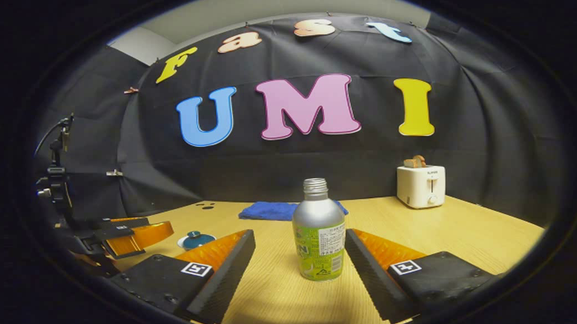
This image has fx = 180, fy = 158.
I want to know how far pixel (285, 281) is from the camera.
approximately 209 mm

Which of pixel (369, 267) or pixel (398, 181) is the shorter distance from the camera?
pixel (369, 267)

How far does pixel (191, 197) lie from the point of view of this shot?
approximately 725 mm

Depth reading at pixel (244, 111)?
approximately 667 mm

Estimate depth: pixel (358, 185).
approximately 644 mm

